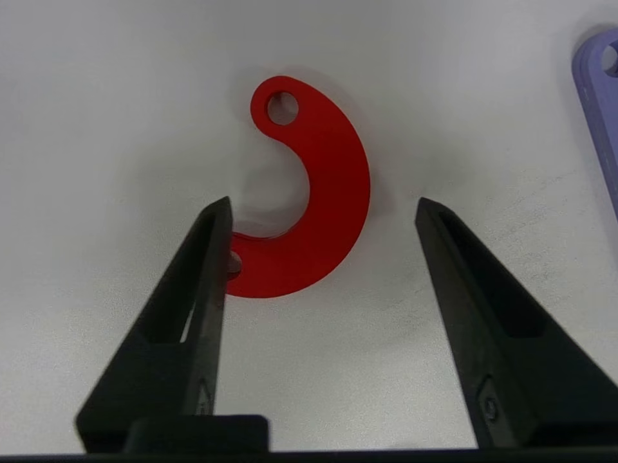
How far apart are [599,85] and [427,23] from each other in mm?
53

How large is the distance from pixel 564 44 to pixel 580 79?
1.2 cm

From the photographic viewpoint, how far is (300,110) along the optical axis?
12.2cm

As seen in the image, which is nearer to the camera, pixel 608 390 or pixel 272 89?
pixel 608 390

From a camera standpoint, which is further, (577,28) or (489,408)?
(577,28)

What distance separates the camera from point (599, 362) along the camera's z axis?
14.7 centimetres

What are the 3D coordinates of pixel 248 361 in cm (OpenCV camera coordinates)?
(-2.2, 4.6, 14.6)

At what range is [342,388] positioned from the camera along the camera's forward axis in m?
0.148

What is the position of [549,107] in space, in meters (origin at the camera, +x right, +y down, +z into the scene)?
(0.075, -0.038, 0.130)

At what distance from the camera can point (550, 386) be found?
6.7 cm

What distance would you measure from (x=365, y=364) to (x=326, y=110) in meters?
0.087

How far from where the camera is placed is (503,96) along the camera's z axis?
129 millimetres

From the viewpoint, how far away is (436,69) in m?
0.128

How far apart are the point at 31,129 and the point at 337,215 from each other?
102 mm

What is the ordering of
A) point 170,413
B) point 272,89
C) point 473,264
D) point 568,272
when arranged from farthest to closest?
point 568,272, point 272,89, point 473,264, point 170,413

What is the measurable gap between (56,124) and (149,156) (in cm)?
3.1

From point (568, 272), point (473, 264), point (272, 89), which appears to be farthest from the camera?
point (568, 272)

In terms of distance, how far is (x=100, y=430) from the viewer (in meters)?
0.060

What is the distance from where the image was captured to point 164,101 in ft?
0.422

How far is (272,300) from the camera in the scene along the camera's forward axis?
0.464ft

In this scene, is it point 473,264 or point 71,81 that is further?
point 71,81

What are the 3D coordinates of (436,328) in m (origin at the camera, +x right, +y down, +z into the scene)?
(0.043, 0.033, 0.144)

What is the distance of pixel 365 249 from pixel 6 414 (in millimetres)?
145
